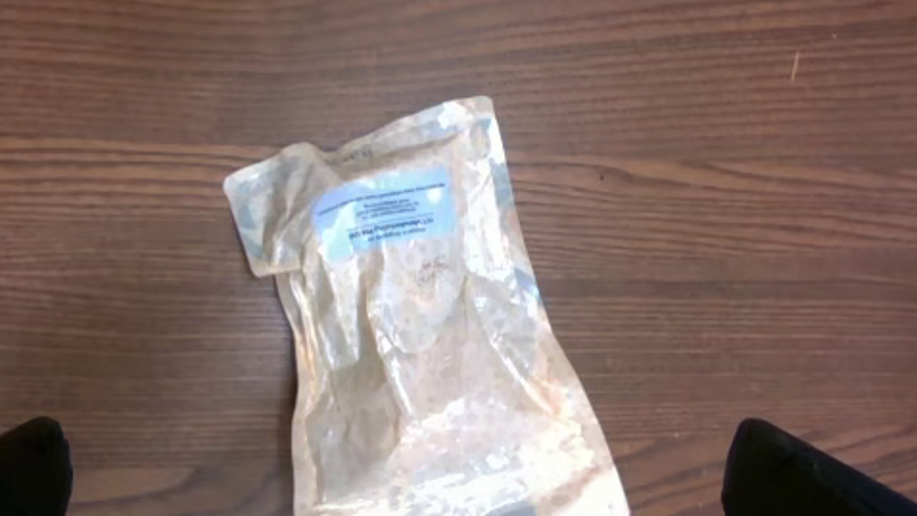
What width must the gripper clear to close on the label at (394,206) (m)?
0.032 m.
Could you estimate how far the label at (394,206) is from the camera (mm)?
308 mm.
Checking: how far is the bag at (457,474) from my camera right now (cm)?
29.7 cm.
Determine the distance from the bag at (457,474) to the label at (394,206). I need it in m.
0.133 m.
